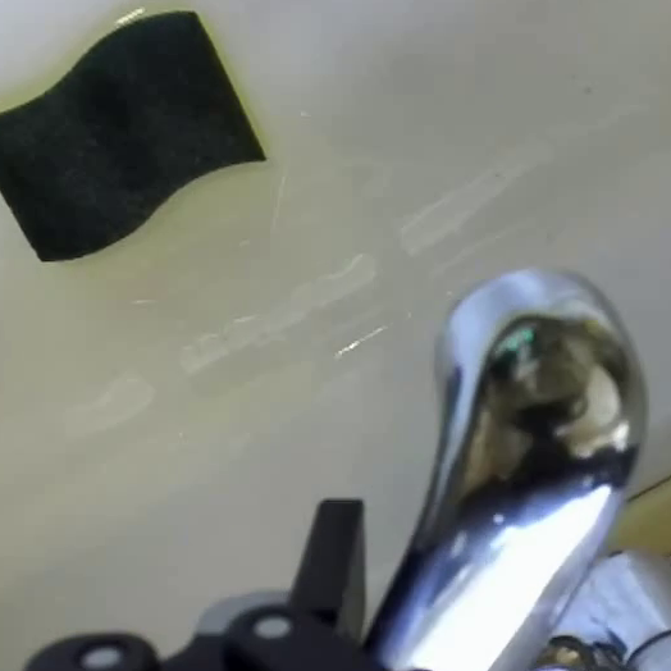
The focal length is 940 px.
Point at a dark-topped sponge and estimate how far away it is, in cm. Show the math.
Pixel: (135, 127)
Endpoints: (4, 198), (227, 74)
Apparent size = sqrt((227 - 4)^2 + (198 - 74)^2) = 255 px
Real size ≈ 11.5 cm
Depth = focal length * real size / apparent size = 940 * 11.5 / 255 = 42.4 cm
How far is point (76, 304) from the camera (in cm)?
46.6
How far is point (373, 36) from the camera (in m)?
0.447
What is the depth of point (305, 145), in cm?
45.9
